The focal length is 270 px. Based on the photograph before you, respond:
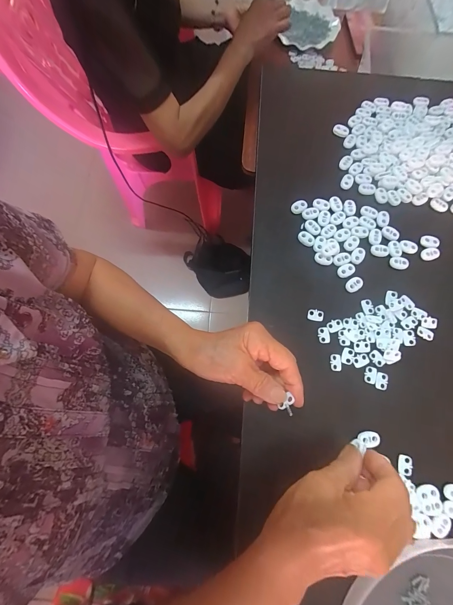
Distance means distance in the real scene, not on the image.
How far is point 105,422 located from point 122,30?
2.178 ft

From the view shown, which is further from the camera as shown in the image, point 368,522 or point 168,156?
point 168,156

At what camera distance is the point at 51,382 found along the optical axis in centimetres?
23.7

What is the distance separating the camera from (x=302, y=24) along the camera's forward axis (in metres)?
0.771

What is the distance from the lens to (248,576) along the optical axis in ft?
0.655

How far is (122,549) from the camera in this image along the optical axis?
38.9 cm

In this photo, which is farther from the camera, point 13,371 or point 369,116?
point 369,116

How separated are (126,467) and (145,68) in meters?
0.684

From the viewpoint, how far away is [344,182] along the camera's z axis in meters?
0.371

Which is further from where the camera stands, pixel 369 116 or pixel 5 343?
pixel 369 116

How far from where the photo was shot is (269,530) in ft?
0.693

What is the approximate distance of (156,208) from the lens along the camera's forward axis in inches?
42.92

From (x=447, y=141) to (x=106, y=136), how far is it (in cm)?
72.4

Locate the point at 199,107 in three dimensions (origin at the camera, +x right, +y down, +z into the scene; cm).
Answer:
(-5.9, -43.1, 60.3)

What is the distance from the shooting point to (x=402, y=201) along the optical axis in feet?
1.214

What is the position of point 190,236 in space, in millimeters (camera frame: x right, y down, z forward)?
(-153, -281, 1169)

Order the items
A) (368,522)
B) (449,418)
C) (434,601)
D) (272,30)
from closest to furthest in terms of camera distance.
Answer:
(368,522)
(434,601)
(449,418)
(272,30)

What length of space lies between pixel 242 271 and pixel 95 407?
2.945ft

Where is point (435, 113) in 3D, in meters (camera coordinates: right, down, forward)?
(0.311, -0.280, 0.406)

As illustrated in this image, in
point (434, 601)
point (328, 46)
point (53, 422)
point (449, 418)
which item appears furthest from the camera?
point (328, 46)

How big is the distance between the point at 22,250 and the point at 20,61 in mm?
688

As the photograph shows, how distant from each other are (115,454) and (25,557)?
10.7 cm

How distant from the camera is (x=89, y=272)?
1.126ft
